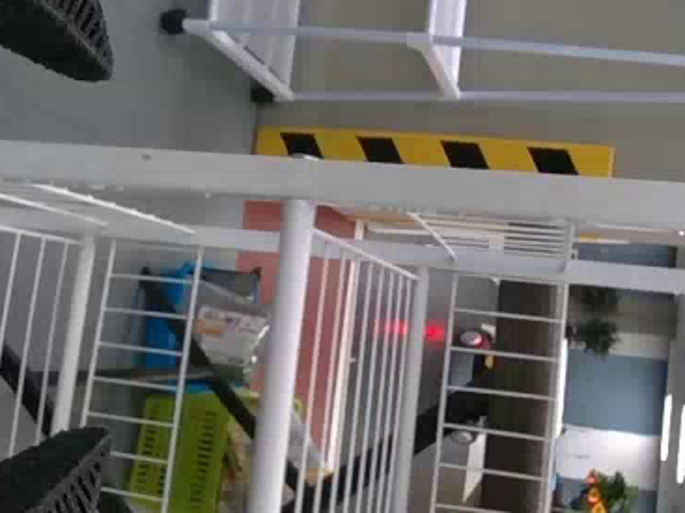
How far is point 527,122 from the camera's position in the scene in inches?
58.75

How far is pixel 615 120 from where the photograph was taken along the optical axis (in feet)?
4.711

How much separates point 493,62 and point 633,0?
1.017 feet

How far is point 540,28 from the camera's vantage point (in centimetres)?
151.1

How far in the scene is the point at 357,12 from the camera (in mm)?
1647

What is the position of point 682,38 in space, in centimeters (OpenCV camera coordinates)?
(68.2, -44.0, 141.7)

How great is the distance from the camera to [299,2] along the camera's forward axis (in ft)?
5.556

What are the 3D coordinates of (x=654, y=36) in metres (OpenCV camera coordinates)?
(0.631, -0.447, 1.435)

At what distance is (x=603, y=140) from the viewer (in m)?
1.437

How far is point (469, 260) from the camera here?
1.675 ft

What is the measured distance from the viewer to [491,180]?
250 mm

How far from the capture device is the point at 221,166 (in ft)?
0.935

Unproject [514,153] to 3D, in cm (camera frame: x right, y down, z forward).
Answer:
(35.3, -21.1, 148.3)
